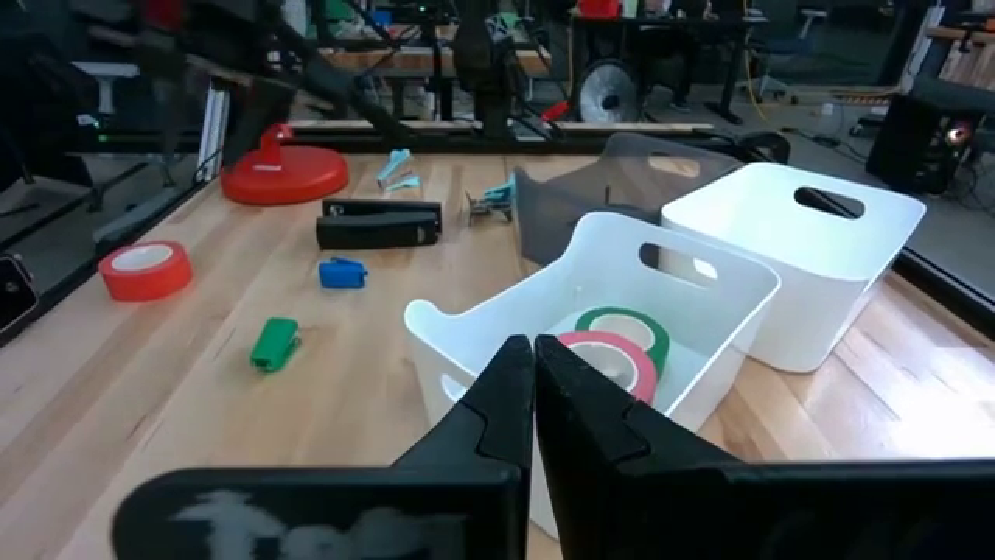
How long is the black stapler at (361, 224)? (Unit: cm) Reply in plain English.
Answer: That's around 11.6 centimeters.
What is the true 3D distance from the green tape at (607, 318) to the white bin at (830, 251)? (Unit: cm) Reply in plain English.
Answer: Around 24.6 centimeters.
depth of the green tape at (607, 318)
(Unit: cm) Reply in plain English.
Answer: Estimated at 35.3 centimeters.
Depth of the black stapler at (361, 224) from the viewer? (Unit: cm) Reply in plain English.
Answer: The black stapler at (361, 224) sits about 47.3 centimeters away.
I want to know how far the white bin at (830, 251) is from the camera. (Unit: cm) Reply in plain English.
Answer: It's about 44.7 centimeters away.
